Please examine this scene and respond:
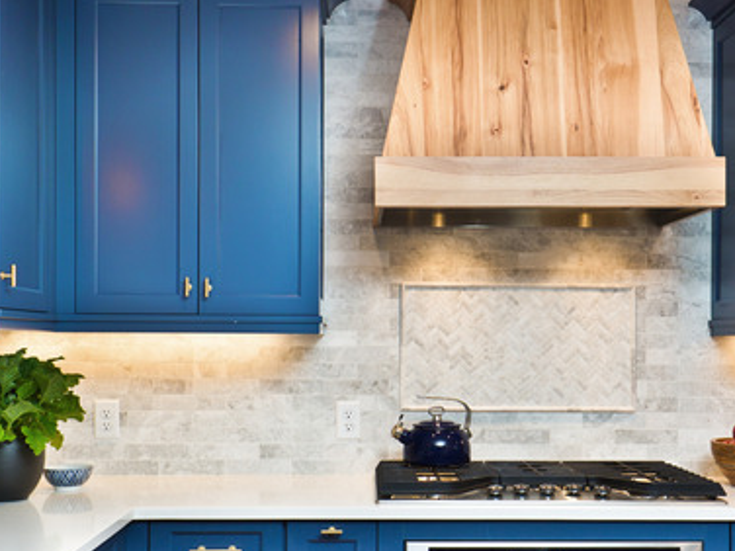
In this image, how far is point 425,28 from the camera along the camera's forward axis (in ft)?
9.67

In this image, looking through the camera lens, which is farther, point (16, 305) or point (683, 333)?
point (683, 333)

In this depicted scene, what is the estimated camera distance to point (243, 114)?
9.81ft

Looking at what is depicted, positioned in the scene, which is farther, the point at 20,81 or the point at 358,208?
the point at 358,208

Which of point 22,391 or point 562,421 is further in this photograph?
point 562,421

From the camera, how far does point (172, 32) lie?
3.00 m

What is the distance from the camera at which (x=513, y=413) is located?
3.34 metres

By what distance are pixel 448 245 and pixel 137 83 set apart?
1.10 m

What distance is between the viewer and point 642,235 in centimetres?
336

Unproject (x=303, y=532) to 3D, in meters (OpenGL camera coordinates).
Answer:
(-0.17, -0.69, -2.73)

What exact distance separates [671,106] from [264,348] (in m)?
1.47

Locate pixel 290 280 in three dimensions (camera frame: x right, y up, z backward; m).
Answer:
(-0.22, -0.01, -2.98)

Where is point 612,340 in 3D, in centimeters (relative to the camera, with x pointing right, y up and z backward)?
(82, -22, -334)

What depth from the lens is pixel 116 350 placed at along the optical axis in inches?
131

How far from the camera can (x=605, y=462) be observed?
10.8 ft

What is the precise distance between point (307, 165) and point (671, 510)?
1406 millimetres

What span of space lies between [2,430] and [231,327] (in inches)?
27.0

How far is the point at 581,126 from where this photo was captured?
115 inches

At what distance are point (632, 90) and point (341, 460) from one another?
1.48 metres

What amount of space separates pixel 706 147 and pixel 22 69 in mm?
1918

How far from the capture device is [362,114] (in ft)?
11.0
